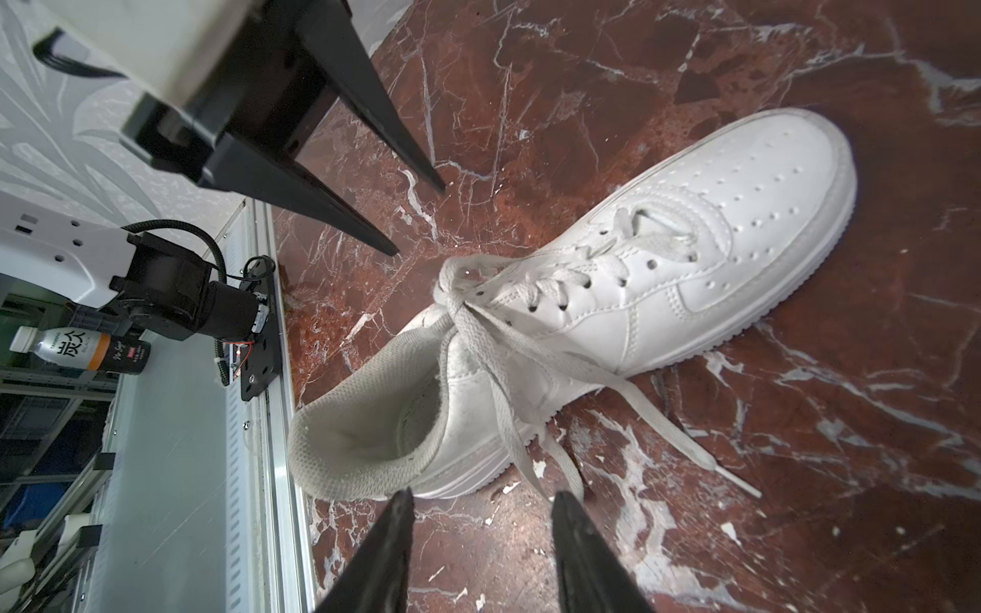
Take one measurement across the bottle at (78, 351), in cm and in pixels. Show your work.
Real span ~ 6.6 cm
Edges: (76, 367), (83, 329)
Apparent span = sqrt((83 - 76)**2 + (367 - 329)**2) = 39 px
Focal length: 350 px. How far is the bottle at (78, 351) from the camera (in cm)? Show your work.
Distance from the camera = focal length * real span / apparent span = 350 * 6.6 / 39 = 59.2 cm
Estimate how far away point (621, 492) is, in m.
0.185
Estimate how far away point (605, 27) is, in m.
0.287
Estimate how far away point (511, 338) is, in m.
0.139
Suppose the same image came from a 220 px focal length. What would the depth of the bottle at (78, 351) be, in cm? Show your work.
Distance from the camera = focal length * real span / apparent span = 220 * 6.6 / 39 = 37.2 cm
